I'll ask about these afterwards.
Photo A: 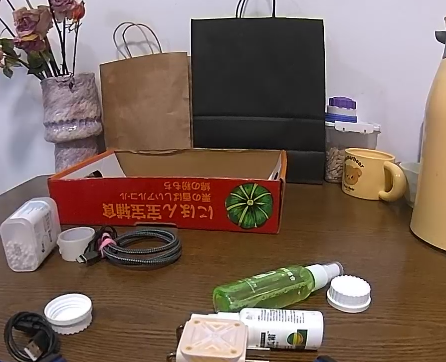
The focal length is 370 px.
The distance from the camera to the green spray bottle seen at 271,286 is 285 mm.
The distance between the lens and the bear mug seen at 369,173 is 611 mm.
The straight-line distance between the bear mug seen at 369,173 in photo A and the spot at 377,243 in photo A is 202 mm.
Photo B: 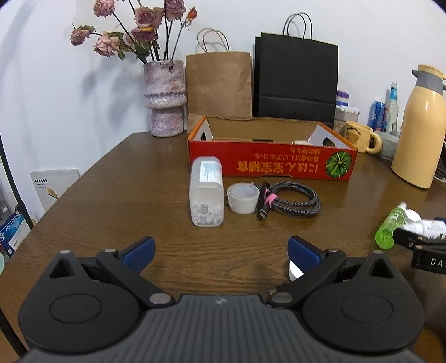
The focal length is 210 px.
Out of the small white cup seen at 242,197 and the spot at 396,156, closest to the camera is the small white cup seen at 242,197.
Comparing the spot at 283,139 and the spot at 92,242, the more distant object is the spot at 283,139.
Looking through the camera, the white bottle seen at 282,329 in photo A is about 239 mm away.
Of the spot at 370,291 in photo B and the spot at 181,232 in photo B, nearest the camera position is the spot at 370,291 in photo B.
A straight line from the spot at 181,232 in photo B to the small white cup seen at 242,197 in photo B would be 97 mm long.
